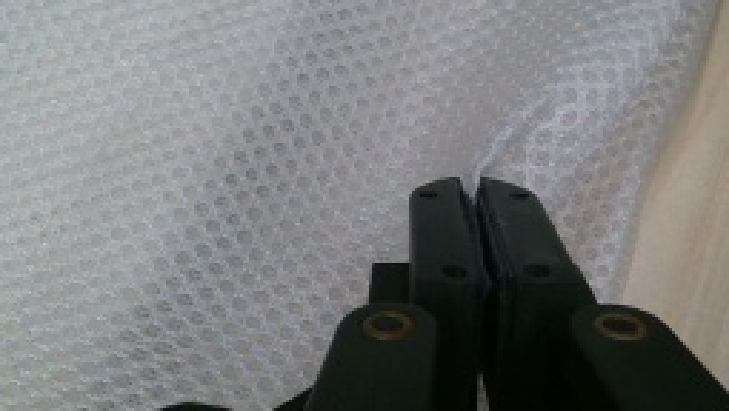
<question>How far is the surface at (98, 87) from where the picture was taken (cm)? Answer in a sentence.</question>
<answer>The estimated depth of the surface at (98, 87) from the camera is 14.8cm.</answer>
<question>how far is the surface at (373, 389) from the surface at (533, 98) in real life
Give it in cm. Answer in a sentence.</question>
<answer>The segment joining the surface at (533, 98) and the surface at (373, 389) has a length of 7.5cm.</answer>
<question>Tell me the distance from the camera to the surface at (533, 98). Give it in cm. Answer in a sentence.</question>
<answer>From the look of it, the surface at (533, 98) is 11.9cm from the camera.</answer>
<question>distance camera the surface at (24, 89)
Give it in cm. Answer in a sentence.</question>
<answer>From the lens, the surface at (24, 89) is about 14.8cm away.</answer>
<question>How far is it from the surface at (155, 238) over to the surface at (410, 75) (cm)? Answer in a sentence.</question>
<answer>In the real scene, the surface at (155, 238) and the surface at (410, 75) are separated by 6.4cm, point to point.</answer>
